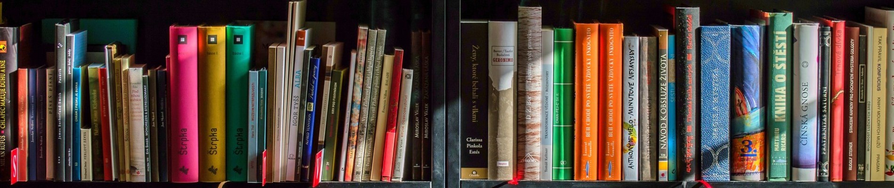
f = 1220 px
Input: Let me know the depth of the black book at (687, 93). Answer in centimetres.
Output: About 171.2 centimetres.
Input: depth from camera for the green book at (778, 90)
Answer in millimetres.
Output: About 1710 millimetres.
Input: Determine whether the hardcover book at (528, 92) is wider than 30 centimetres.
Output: No.
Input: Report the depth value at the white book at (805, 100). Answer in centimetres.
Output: About 171.0 centimetres.
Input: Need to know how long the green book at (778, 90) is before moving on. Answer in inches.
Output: About 9.2 inches.
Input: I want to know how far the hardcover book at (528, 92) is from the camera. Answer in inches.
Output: About 67.4 inches.
